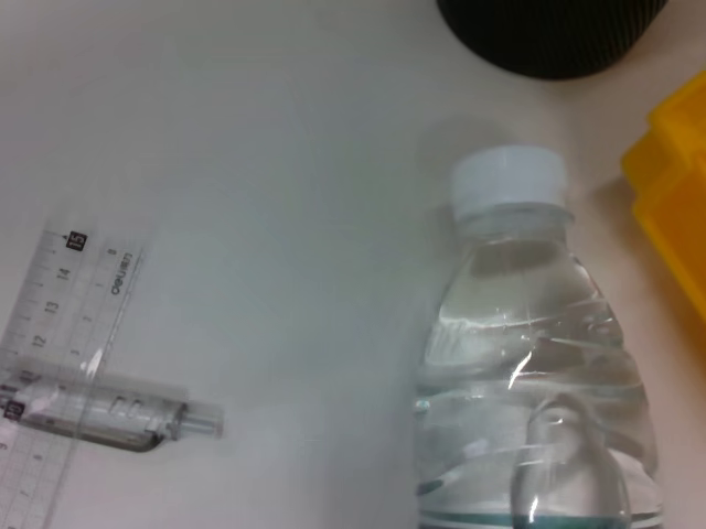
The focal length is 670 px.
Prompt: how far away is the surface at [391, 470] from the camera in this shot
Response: Looks like 19.7 centimeters.

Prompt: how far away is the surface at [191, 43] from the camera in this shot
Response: Looks like 22.6 centimeters.

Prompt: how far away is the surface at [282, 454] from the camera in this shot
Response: Looks like 19.6 centimeters.

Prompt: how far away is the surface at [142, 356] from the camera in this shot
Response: Looks like 20.0 centimeters.

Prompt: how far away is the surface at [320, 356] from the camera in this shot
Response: Looks like 20.4 centimeters.

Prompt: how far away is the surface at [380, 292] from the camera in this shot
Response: Looks like 20.9 centimeters.

